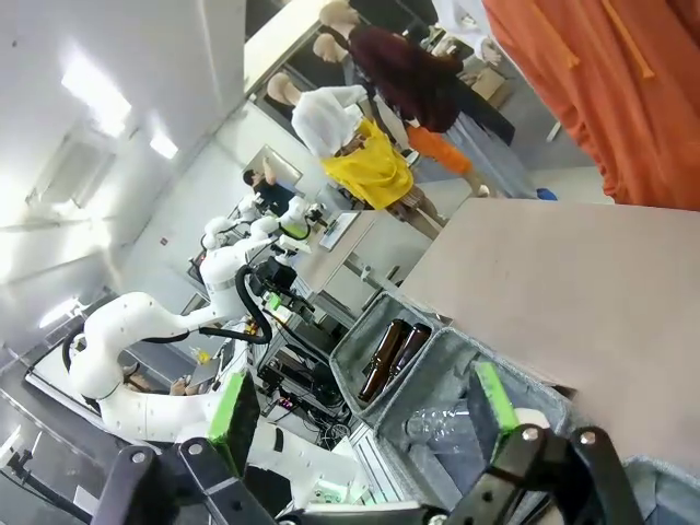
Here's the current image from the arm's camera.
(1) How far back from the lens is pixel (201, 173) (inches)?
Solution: 186.4 in
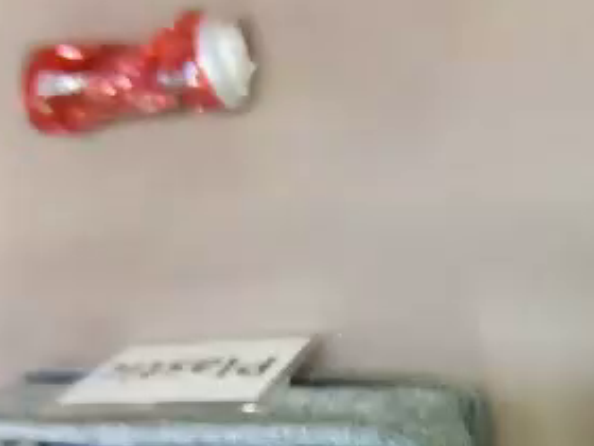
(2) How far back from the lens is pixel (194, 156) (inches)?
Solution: 16.6 in
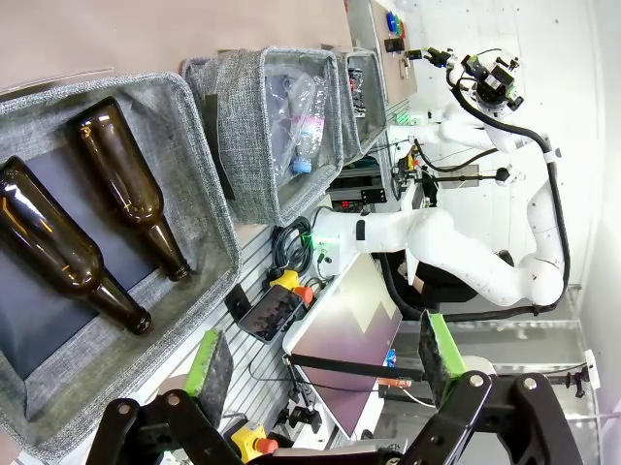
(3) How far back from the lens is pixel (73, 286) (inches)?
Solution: 9.3 in
